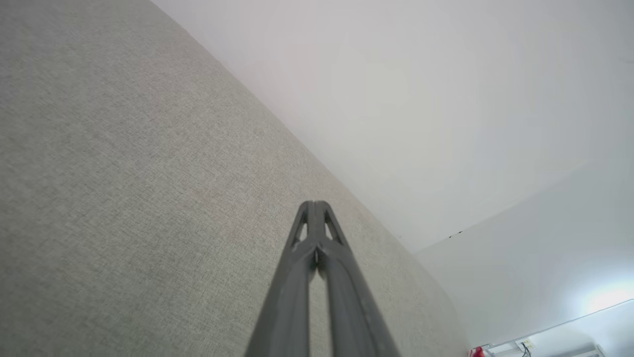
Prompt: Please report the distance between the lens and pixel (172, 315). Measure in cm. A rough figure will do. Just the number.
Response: 15

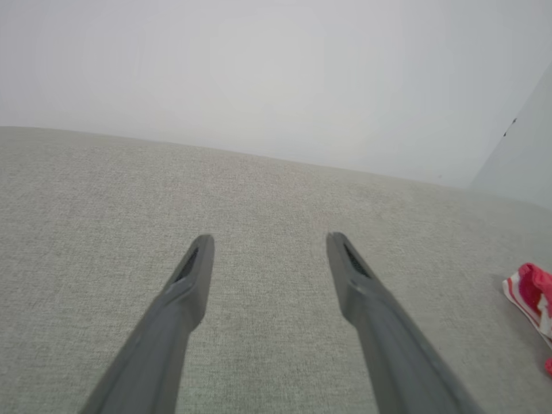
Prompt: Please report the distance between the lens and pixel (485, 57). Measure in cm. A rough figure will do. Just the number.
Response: 55

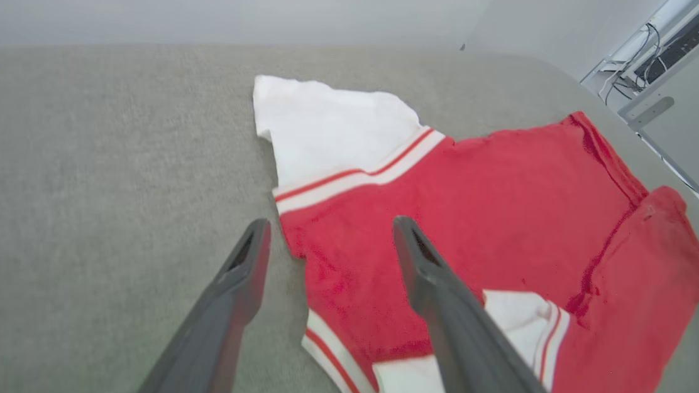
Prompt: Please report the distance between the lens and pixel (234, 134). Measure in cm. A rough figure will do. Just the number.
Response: 21

